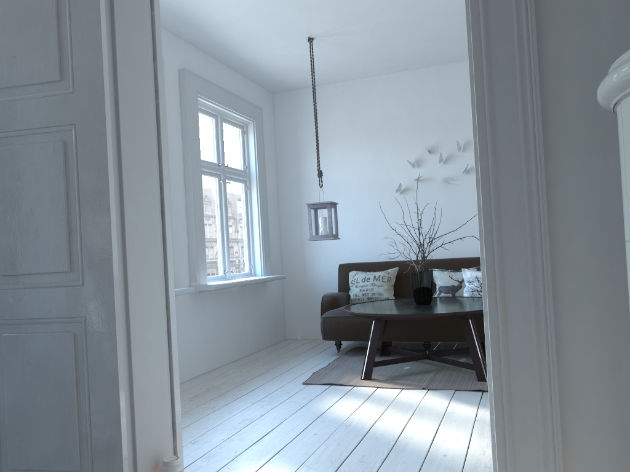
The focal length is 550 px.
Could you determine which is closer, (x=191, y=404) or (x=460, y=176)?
(x=191, y=404)

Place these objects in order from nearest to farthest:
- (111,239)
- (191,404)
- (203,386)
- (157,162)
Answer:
(111,239), (157,162), (191,404), (203,386)

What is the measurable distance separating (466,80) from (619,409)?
15.0 ft

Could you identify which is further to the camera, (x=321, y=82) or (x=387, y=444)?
(x=321, y=82)

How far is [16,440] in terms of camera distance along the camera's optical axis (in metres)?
2.07

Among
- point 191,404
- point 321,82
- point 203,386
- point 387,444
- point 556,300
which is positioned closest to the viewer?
point 556,300

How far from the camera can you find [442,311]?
381cm

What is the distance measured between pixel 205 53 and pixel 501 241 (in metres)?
4.06

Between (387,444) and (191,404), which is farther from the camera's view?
(191,404)

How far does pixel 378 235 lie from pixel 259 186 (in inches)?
53.3

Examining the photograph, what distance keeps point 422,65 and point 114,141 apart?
422 cm

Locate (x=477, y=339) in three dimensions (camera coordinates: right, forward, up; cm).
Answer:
(115, 386, -66)

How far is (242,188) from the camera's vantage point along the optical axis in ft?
18.3

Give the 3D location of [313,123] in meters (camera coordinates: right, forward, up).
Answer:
(-0.02, 6.06, 1.37)

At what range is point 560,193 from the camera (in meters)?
1.55

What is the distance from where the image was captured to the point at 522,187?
153cm

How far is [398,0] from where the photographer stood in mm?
4077

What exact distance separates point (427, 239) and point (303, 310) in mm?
1585

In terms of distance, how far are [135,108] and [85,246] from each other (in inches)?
23.1

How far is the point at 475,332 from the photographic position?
12.7 feet

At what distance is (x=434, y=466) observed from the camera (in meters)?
2.37

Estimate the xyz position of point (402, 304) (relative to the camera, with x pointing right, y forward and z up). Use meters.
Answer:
(0.71, 4.47, -0.48)

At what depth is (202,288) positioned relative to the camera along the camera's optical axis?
440 centimetres
